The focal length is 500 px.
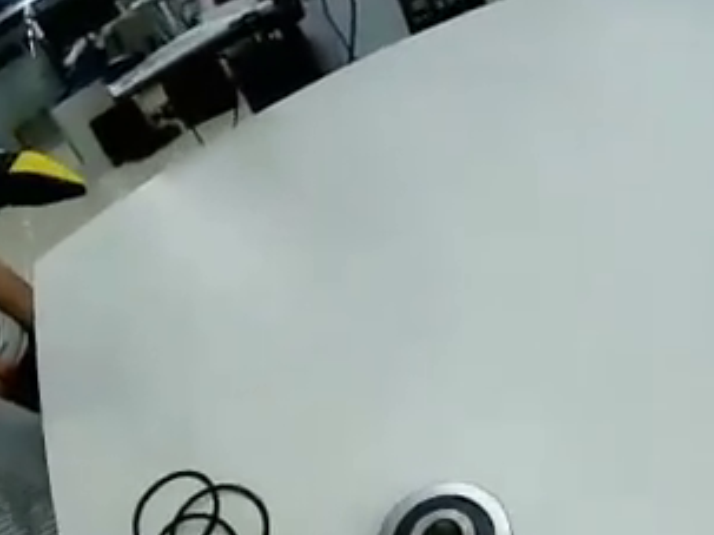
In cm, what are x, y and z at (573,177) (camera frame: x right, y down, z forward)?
(13.5, -5.7, 28.6)

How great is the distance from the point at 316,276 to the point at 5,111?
5.59 metres

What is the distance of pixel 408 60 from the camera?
0.58 m

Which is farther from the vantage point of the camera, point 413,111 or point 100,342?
point 413,111

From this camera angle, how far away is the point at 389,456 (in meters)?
0.18

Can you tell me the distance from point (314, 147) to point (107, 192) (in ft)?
10.90

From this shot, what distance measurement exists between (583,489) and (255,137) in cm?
47.1

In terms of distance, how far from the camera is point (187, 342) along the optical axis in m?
0.27

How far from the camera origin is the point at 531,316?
213 mm

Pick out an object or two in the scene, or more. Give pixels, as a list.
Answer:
- rings (203, 526)

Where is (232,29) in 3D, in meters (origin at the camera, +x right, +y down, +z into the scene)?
(-0.161, -0.343, 0.639)

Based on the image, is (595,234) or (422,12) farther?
(422,12)

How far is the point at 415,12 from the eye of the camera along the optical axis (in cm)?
200.2

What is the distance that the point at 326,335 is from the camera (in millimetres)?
244

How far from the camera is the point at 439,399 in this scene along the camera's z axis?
0.637 feet

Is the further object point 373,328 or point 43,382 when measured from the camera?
point 43,382

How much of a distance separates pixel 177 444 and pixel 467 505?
0.14 m

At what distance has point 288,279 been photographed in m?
0.29
